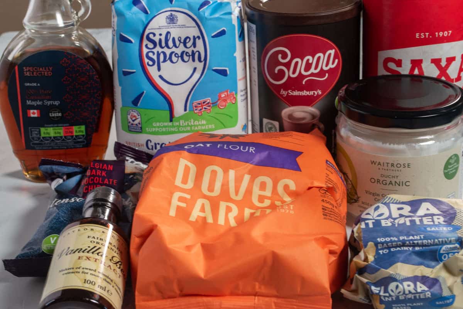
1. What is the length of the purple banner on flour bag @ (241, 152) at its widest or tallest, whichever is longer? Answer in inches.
The longest side of the purple banner on flour bag @ (241, 152) is approximately 3.8 inches.
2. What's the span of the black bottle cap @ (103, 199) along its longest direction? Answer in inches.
Tip to tip, the black bottle cap @ (103, 199) measures about 0.9 inches.
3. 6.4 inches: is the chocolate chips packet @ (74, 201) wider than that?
no
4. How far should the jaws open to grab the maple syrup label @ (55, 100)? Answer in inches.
A grasp on the maple syrup label @ (55, 100) requires a jaw opening of about 2.9 inches.
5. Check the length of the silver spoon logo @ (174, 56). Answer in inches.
In real life, the silver spoon logo @ (174, 56) is about 3.3 inches long.
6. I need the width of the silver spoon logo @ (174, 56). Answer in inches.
To grasp the silver spoon logo @ (174, 56), the gripper must open about 2.1 inches.
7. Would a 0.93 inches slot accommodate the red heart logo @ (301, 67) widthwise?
no
